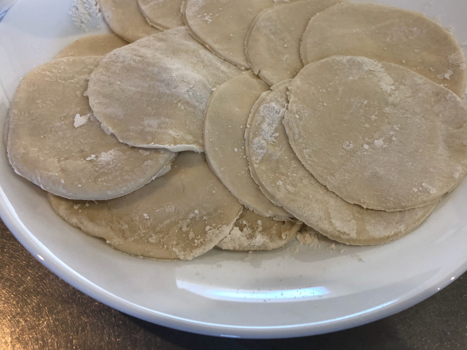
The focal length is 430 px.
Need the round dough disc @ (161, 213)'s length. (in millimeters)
It's about 84 millimeters long.
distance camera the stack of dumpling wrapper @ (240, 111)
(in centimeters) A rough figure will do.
Around 23 centimeters.
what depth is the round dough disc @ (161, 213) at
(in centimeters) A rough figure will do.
The round dough disc @ (161, 213) sits about 21 centimeters away.
